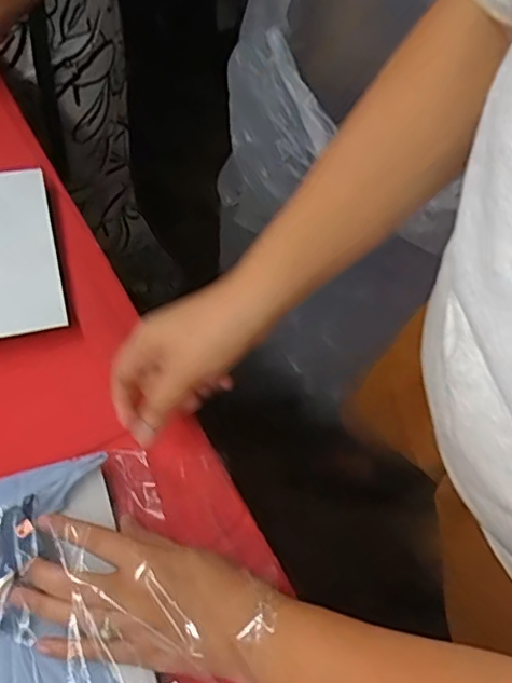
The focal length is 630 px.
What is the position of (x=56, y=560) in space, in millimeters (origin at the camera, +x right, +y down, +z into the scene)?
(-139, 152, 406)

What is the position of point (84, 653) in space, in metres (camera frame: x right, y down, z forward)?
(-0.114, 0.207, 0.389)

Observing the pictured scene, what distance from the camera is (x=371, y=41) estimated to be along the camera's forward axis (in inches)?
43.09

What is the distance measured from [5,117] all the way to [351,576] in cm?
104.8

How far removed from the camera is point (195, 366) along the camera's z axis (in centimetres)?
45.5

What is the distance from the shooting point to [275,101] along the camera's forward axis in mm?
721

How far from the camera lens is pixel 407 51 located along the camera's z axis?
1.433 feet

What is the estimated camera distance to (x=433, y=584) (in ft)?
4.233

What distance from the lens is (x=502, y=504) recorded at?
0.381 m

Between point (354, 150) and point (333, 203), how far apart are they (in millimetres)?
35

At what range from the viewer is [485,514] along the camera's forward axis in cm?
43.0

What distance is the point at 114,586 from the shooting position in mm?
398

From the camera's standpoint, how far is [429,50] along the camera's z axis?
42.7 centimetres

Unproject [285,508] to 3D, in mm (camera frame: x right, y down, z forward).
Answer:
(48, 348, 1289)
